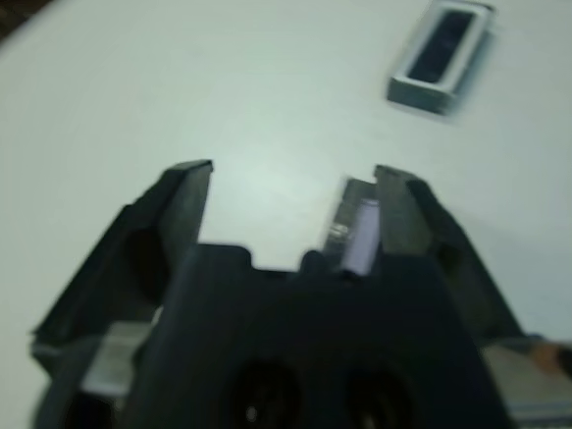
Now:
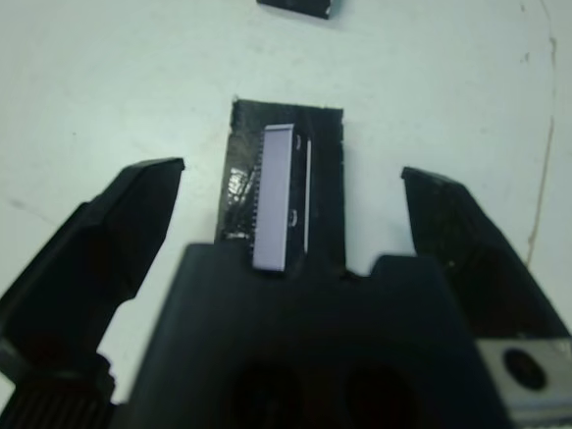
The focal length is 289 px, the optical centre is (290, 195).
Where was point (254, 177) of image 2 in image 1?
[353, 240]
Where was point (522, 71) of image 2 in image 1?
out of view
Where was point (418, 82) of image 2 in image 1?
[526, 182]
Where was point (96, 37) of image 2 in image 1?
[264, 116]
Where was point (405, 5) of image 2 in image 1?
[526, 107]
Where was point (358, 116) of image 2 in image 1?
[457, 203]
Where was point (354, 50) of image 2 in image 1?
[464, 144]
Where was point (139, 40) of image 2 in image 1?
[292, 121]
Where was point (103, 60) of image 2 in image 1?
[266, 132]
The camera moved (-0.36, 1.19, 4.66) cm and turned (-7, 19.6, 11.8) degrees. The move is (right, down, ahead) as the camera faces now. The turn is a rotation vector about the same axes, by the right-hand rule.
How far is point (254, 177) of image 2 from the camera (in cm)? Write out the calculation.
Same point in image 1: (353, 240)
Lens distortion: small
Corrected for the turn = (353, 240) rotated by (7, -19.6, -11.8) degrees = (257, 200)
Shift in y = 200 - 177 = 23 px
Pixels from centre = 200 - 195 = 5 px
Depth = (focal length × move down - pixels from centre × move ahead) / shift = (289 × 1.19 - 5 × 4.66) / 23 = (343.91 - 23.3) / 23 = 320.61 / 23 = 13.9 cm
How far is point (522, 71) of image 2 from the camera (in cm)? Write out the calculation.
Same point in image 1: out of view, so can't triangulate
Depth ≈ 19.6 cm
